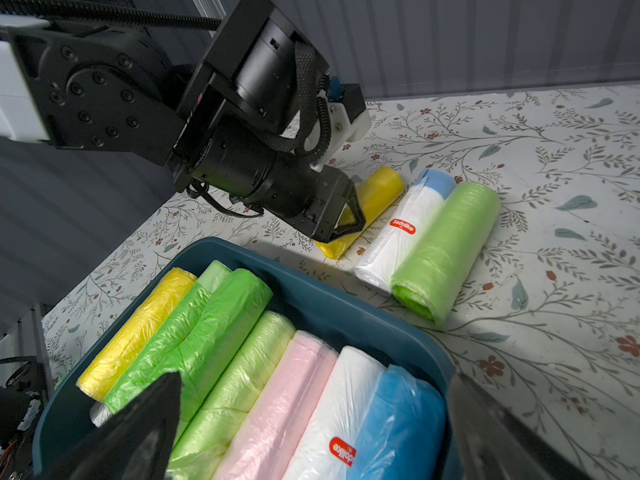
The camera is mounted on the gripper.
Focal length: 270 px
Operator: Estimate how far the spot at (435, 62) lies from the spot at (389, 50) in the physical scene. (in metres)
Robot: Just about 0.091 metres.
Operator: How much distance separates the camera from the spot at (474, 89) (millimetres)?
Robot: 470 millimetres from the camera.
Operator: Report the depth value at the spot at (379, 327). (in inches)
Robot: About 8.0 inches from the camera.
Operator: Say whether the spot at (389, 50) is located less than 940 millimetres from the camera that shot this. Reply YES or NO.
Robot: YES.
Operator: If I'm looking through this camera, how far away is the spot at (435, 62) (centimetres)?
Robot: 48.1 centimetres from the camera.
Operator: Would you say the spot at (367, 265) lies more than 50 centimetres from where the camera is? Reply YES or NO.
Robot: NO.
